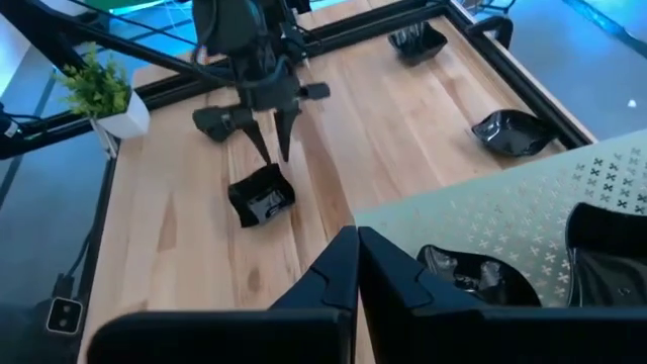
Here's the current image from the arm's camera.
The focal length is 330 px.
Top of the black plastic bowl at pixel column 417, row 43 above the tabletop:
3.1 cm
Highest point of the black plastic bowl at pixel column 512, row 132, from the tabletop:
2.3 cm
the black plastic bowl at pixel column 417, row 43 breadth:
8.4 cm
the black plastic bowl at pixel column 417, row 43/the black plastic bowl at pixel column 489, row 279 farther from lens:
the black plastic bowl at pixel column 417, row 43
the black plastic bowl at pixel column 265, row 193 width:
8.4 cm
